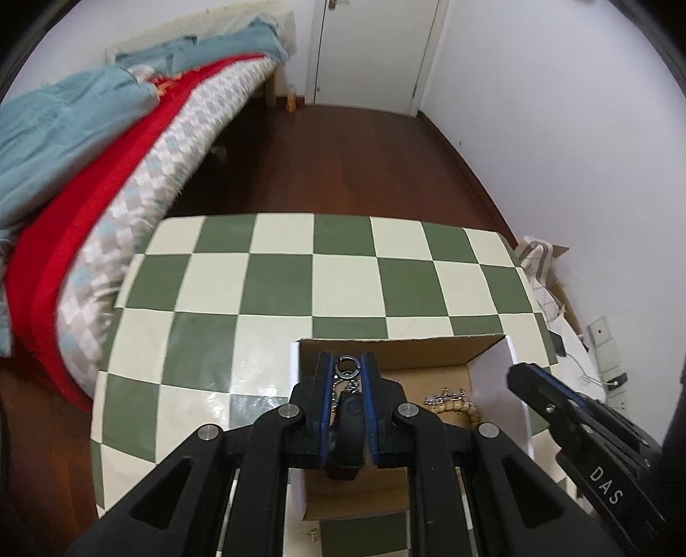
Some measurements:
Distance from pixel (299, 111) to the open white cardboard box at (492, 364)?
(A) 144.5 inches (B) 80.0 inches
B
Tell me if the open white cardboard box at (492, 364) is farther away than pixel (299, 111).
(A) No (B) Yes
A
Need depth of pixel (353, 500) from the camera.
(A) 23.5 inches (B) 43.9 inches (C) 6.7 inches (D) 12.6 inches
C
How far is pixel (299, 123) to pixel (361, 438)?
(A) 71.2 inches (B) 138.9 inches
A
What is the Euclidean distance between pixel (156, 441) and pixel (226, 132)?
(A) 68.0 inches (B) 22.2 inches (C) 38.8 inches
A
